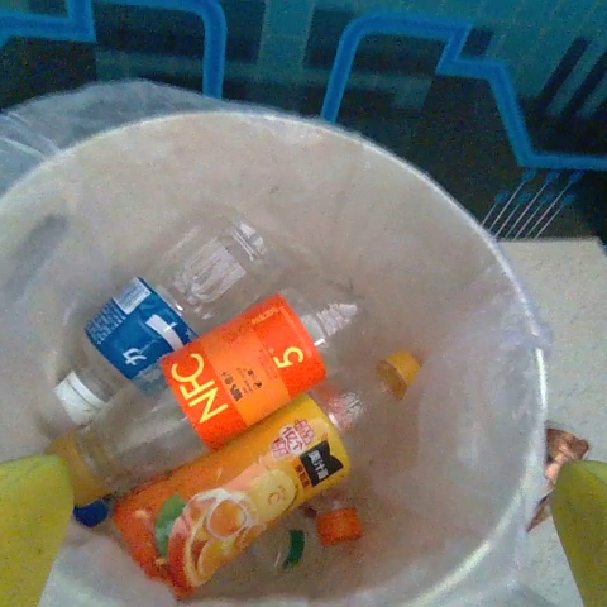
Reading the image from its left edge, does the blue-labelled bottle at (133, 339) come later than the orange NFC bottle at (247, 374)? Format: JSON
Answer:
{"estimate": "no"}
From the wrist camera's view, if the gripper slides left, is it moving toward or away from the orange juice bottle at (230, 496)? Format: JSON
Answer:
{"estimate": "toward"}
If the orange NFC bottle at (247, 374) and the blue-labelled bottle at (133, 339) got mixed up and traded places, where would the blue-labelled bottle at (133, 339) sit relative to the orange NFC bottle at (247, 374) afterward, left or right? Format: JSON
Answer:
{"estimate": "right"}
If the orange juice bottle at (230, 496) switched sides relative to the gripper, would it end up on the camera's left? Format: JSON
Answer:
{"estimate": "no"}
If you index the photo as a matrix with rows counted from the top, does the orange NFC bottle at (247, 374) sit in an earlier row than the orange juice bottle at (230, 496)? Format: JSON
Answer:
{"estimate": "yes"}
